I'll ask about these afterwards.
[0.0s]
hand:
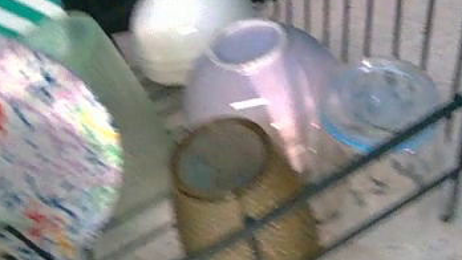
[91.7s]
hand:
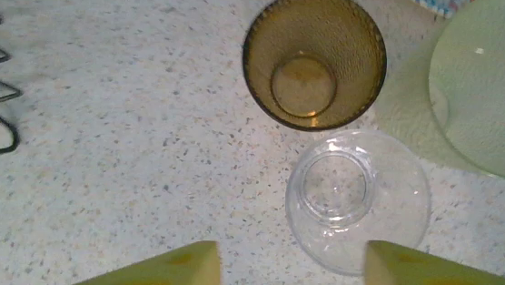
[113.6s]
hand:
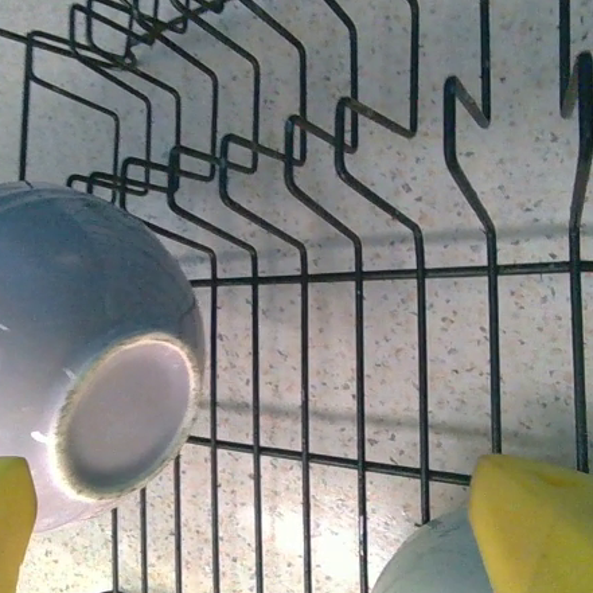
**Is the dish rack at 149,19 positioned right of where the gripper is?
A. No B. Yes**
A.

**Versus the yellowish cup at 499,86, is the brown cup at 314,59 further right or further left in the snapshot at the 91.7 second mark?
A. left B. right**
A.

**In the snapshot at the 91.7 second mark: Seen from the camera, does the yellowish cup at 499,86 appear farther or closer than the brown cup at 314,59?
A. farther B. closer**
B.

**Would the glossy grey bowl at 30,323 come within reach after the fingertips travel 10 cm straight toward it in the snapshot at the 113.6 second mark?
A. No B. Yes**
B.

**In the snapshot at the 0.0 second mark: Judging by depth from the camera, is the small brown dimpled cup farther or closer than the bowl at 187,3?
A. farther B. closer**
B.

